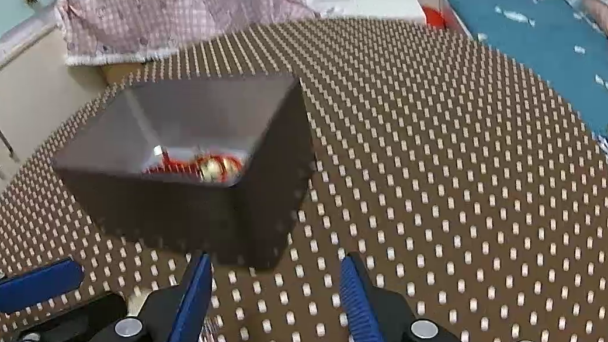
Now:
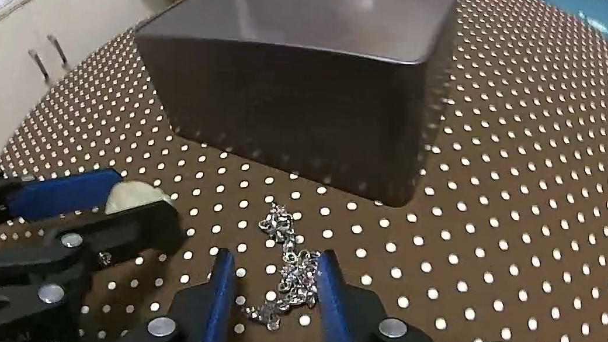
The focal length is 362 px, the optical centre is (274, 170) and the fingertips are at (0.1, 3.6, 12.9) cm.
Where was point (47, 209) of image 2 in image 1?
[17, 305]
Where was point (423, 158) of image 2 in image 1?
[288, 226]
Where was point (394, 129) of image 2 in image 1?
[243, 222]
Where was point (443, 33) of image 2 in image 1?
[268, 136]
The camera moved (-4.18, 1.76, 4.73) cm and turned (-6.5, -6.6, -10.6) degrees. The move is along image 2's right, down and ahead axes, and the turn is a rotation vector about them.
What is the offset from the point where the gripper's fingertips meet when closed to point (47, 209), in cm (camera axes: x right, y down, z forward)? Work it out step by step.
Match in image 1: (17, 305)
Lens distortion: too large to triangulate
Estimated depth ≈ 14.1 cm
Right of the camera ≈ -10.4 cm
Down from the camera ≈ 1.8 cm
Offset = (right, down, depth) − fingertips = (-10.4, 1.8, 14.1) − (0.1, 3.6, 12.9) = (-10.5, -1.8, 1.2) cm
Would the fingertips close on that exact spot? no
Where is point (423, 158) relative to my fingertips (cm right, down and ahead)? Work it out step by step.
Match in image 1: (288, 226)
Lens distortion: too large to triangulate
Estimated depth ≈ 14.6 cm
Right of the camera ≈ 6.4 cm
Down from the camera ≈ -0.5 cm
Offset = (right, down, depth) − fingertips = (6.4, -0.5, 14.6) − (0.1, 3.6, 12.9) = (6.3, -4.1, 1.7) cm
Would the fingertips close on that exact spot? no
